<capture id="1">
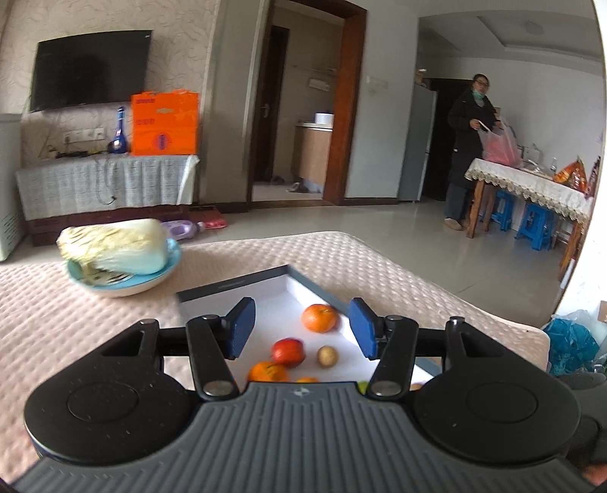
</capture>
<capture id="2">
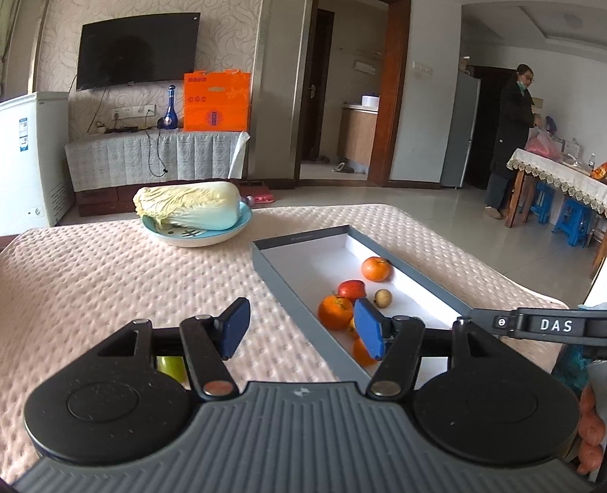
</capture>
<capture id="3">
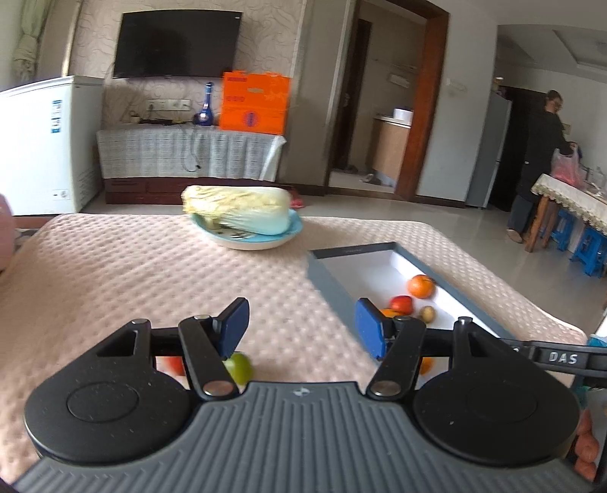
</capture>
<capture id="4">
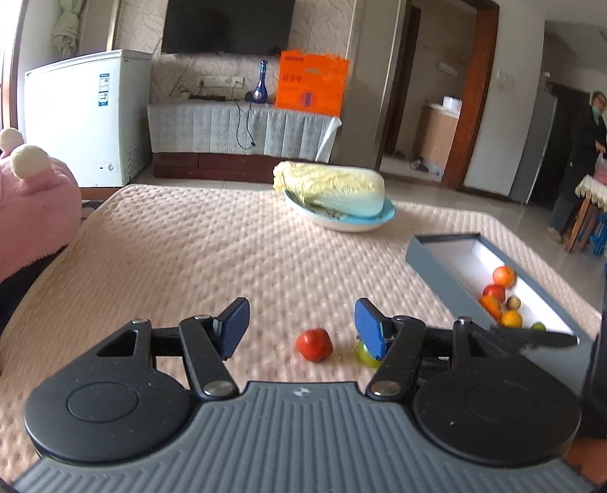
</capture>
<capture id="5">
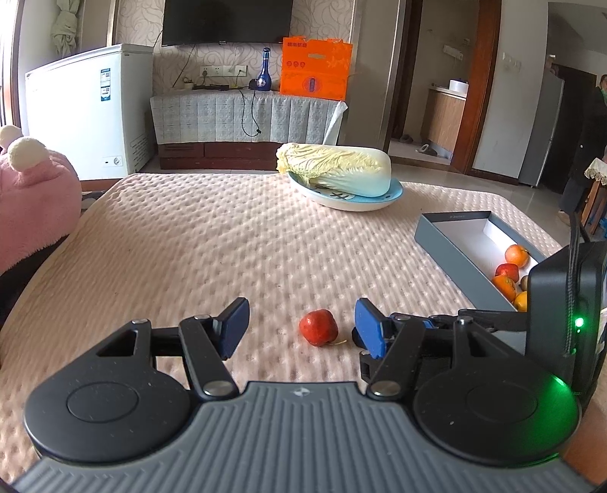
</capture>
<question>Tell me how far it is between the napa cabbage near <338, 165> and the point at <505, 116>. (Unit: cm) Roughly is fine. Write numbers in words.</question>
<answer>Two hundred eighty-five centimetres</answer>
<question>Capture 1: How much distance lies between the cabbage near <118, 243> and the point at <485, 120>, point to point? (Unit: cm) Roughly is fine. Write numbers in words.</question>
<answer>Two hundred eighty-three centimetres</answer>
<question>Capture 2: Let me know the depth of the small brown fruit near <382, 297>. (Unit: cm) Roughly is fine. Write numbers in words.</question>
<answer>Thirty-four centimetres</answer>
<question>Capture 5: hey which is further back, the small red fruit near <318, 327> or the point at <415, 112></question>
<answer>The point at <415, 112></answer>
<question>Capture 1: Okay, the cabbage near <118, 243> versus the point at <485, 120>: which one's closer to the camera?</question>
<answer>The cabbage near <118, 243></answer>
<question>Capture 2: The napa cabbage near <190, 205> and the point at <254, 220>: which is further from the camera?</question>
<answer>The point at <254, 220></answer>
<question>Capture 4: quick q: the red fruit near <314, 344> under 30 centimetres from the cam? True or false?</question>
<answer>True</answer>
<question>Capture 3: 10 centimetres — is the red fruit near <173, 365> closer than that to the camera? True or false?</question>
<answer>False</answer>
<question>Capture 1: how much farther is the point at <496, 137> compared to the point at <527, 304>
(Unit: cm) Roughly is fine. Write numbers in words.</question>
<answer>Sixty-one centimetres</answer>
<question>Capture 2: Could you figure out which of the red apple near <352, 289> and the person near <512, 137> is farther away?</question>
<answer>The person</answer>
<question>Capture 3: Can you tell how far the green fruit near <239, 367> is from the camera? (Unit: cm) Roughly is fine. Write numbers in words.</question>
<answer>Twenty-four centimetres</answer>
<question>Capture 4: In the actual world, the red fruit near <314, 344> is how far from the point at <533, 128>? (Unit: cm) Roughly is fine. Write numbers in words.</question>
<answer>Three hundred sixty-two centimetres</answer>
